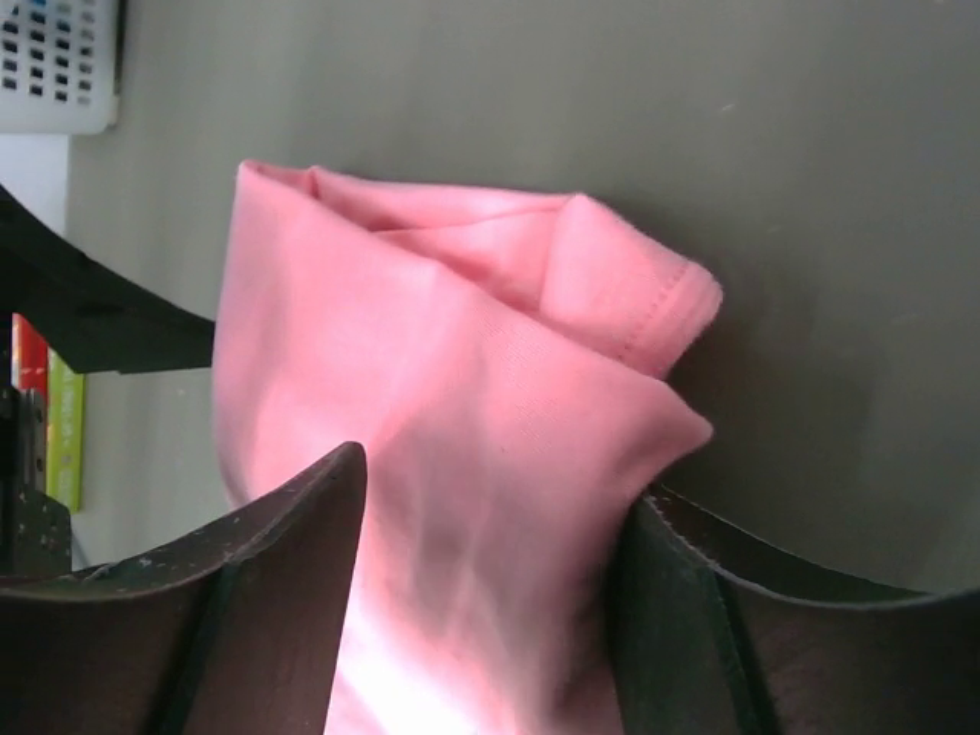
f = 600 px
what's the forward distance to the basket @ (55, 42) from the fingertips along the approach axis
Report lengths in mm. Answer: Approx. 317 millimetres.
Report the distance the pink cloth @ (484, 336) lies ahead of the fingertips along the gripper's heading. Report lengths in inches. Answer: Approximately 0.3 inches.
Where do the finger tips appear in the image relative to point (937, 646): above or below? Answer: In the image, the finger tips are above point (937, 646).
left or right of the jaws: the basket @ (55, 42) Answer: Left, judging by the image.
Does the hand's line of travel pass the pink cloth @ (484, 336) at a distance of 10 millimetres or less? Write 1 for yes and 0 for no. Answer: 0
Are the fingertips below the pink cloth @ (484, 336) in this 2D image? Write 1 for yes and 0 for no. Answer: 1.
